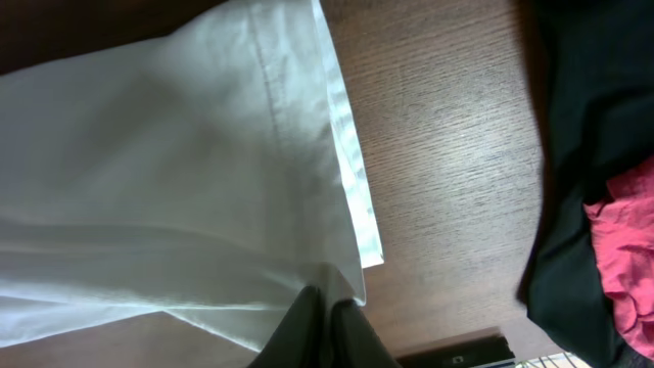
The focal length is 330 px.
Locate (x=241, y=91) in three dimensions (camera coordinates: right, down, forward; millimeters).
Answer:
(-41, -46, 166)

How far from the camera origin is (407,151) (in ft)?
0.632

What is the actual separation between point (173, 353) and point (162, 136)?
219 mm

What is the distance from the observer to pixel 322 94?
16.8 centimetres

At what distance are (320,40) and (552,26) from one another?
0.104 m

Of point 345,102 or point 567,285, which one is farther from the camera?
point 567,285

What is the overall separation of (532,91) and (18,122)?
27.0 centimetres

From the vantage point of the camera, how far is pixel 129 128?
0.573 feet

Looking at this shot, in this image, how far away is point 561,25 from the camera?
0.145 m

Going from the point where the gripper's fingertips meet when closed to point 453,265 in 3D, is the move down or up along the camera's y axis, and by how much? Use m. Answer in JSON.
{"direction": "down", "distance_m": 0.028}

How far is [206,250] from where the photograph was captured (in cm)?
21.8

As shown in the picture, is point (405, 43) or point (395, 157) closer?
point (405, 43)

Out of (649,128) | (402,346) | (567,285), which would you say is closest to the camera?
(649,128)

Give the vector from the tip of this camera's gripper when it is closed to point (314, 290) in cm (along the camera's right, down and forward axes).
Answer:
(-0.2, -0.6, -0.5)

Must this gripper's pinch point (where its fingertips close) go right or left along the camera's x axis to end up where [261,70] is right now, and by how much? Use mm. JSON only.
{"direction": "left", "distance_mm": 30}

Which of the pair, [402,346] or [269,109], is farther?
[402,346]

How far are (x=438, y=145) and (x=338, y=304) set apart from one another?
0.453 feet

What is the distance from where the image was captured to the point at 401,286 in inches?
10.34

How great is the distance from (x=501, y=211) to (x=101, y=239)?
0.869 ft

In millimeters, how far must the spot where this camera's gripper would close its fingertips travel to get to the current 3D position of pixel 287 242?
123

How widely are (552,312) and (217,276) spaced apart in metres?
0.269

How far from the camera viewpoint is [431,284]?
263 mm

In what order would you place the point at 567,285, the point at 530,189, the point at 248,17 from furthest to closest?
1. the point at 567,285
2. the point at 530,189
3. the point at 248,17

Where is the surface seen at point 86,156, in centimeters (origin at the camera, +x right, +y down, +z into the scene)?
(-13.1, -1.4, 18.2)

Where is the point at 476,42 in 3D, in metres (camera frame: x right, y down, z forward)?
(0.074, -0.068, 0.160)

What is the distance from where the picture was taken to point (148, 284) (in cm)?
22.5

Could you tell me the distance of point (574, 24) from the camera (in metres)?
0.143
